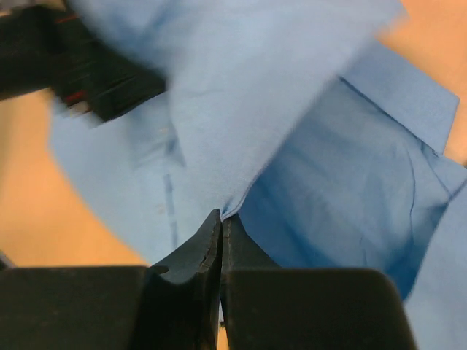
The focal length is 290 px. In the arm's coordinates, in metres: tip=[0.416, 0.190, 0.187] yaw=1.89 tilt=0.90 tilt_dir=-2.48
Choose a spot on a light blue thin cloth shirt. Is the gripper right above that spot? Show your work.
Light blue thin cloth shirt: at (318, 105)
Going straight down, the gripper lands at: (286, 191)
Gap right in the image ~ 0.030 m
Gap up in the image ~ 0.080 m
Image right, in the arm's axes = (cos(yaw), sin(yaw)) = (cos(1.89), sin(1.89)) = (-0.314, 0.949)
Image up, in the arm's axes = (-sin(yaw), cos(yaw)) = (-0.949, -0.314)
Move = gap right * image right + gap up * image up = 0.030 * (-0.314, 0.949) + 0.080 * (-0.949, -0.314) = (-0.085, 0.003) m
Target = tip + move = (0.416, 0.190) + (-0.085, 0.003) = (0.331, 0.193) m
Distance to move = sqrt((-0.085)**2 + 0.003**2) = 0.085 m
Lined up (within 0.02 m)? 0.085 >= 0.02, so no
